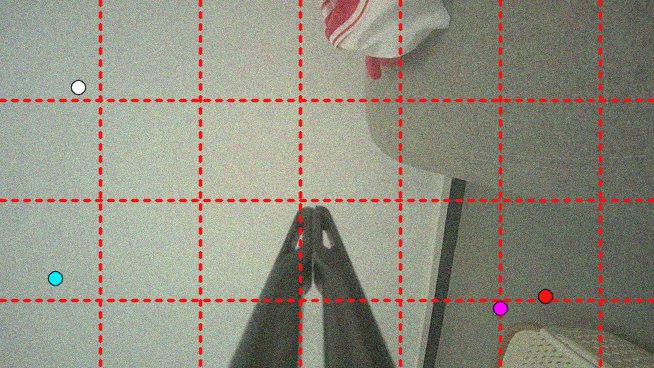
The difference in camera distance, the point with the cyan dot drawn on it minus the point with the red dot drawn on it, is 4.5 inches.
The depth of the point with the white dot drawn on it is 19.9 inches.
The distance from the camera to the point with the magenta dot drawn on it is 21.8 inches.
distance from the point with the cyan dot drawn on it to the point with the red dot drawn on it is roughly 40.5 inches
